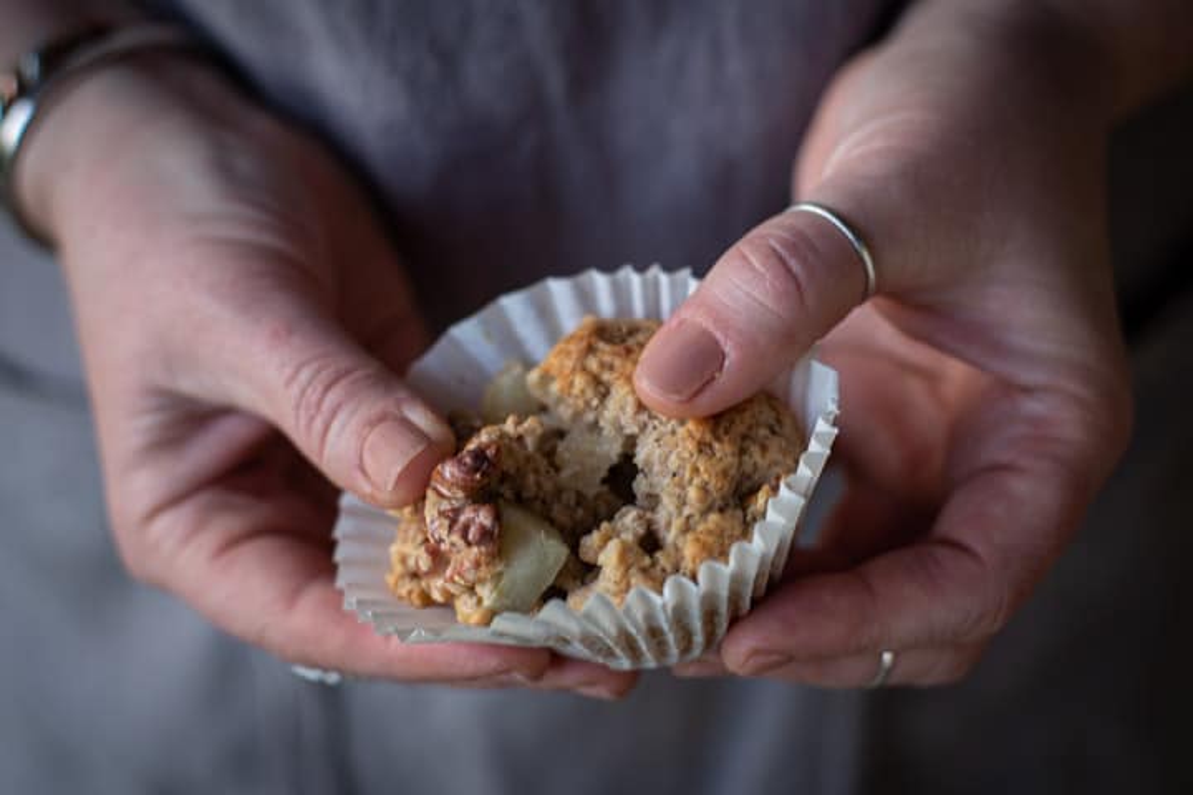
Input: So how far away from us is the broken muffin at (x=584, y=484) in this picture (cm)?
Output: around 26.9 centimetres
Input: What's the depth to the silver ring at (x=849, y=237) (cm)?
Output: around 26.9 centimetres
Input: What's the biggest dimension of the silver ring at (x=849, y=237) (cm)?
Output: around 1.9 centimetres
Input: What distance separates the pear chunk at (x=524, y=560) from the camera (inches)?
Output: around 10.0 inches
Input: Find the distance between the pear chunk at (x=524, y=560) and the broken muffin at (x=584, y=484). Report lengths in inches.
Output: around 0.8 inches
